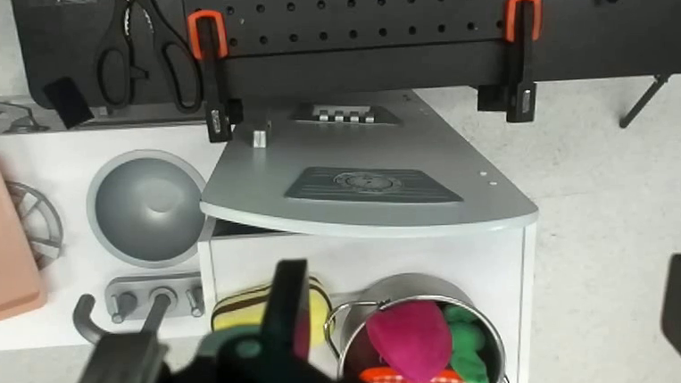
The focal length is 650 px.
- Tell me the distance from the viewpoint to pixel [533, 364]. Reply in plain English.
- Pixel [533, 364] appears at a camera distance of 1.462 m.
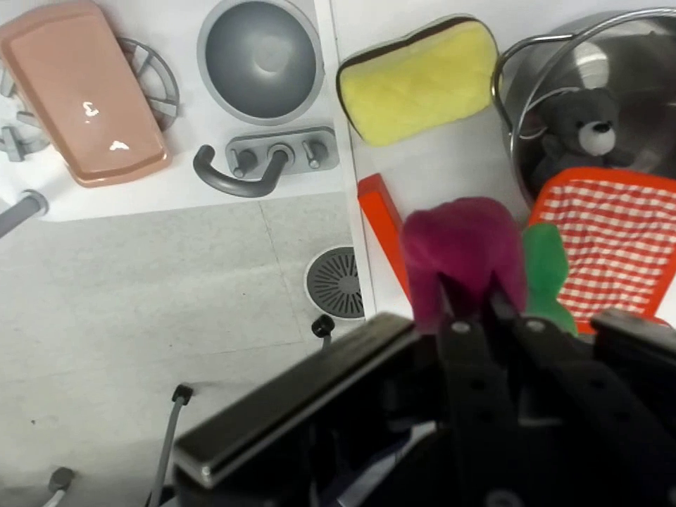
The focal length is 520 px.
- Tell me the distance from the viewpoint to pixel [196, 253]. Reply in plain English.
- Pixel [196, 253] appears at a camera distance of 1.382 m.
